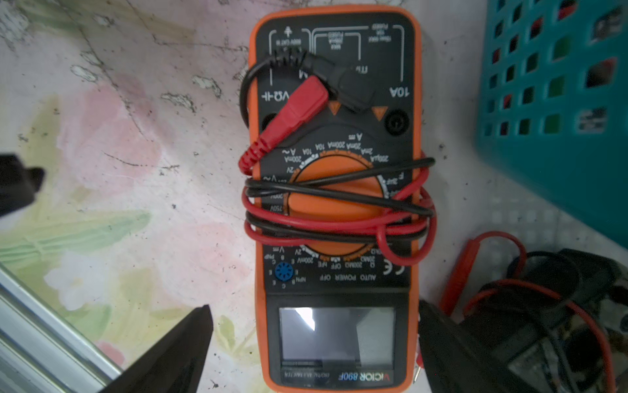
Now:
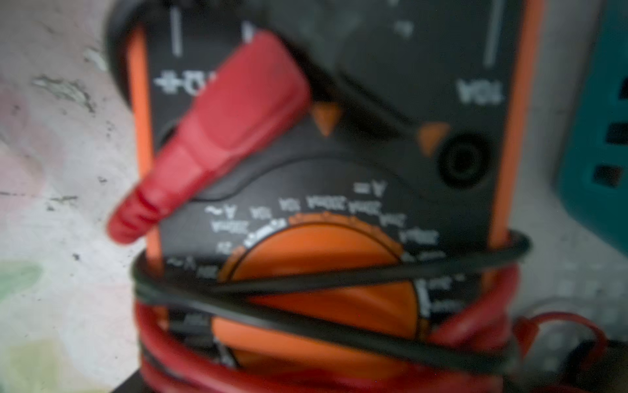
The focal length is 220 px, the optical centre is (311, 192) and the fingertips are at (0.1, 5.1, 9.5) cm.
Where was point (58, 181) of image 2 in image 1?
[169, 156]
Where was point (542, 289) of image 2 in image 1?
[481, 218]
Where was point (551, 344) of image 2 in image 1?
[494, 260]
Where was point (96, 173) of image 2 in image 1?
[193, 150]
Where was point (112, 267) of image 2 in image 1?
[196, 212]
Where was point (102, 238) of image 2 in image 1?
[192, 192]
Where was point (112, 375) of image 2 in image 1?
[188, 295]
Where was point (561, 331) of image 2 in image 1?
[499, 250]
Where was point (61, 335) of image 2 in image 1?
[157, 265]
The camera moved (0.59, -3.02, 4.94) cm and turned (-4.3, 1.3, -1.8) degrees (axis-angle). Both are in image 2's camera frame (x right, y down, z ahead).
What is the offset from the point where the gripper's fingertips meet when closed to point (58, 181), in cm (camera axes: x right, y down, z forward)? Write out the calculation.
In image 1: (169, 156)
Lens distortion: small
Corrected for the turn = (169, 156) rotated by (4.3, -1.3, 1.8) degrees = (161, 133)
Shift in x = 161 − 58 = 103 px
Pixels from centre = 161 − 311 = -150 px
Depth = (focal length × move right − pixels from centre × move ahead) / shift = (220 × 0.59 − (-150) × 4.94) / 103 = (129.8 − (-741)) / 103 = 870.8 / 103 = 8.5 cm
Right of the camera = (x − centre x) × depth / focal length = (58 − 311) × 8.5 / 220 = -9.8 cm
Down from the camera = (y − centre y) × depth / focal length = (181 − 192) × 8.5 / 220 = -0.4 cm
Offset = (right, down, depth) − fingertips = (-9.8, -0.4, 8.5) − (0.1, 5.1, 9.5) = (-9.9, -5.5, -1.0) cm
Between the fingers? no
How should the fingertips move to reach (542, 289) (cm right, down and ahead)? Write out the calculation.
In image 1: (481, 218)
Lens distortion: small
Corrected for the turn = (481, 218) rotated by (4.3, -1.3, 1.8) degrees = (471, 206)
Shift in y = 206 − 289 = -83 px
Pixels from centre = 206 − 192 = 14 px
Depth = (focal length × move down − pixels from centre × move ahead) / shift = (220 × (-3.02) − 14 × 4.94) / (-83) = (-664.4 − 69.16) / (-83) = -733.56 / (-83) = 8.8 cm
Right of the camera ≈ 9.3 cm
Down from the camera ≈ 3.7 cm
Offset = (right, down, depth) − fingertips = (9.3, 3.7, 8.8) − (0.1, 5.1, 9.5) = (9.2, -1.4, -0.7) cm
Between the fingers? no
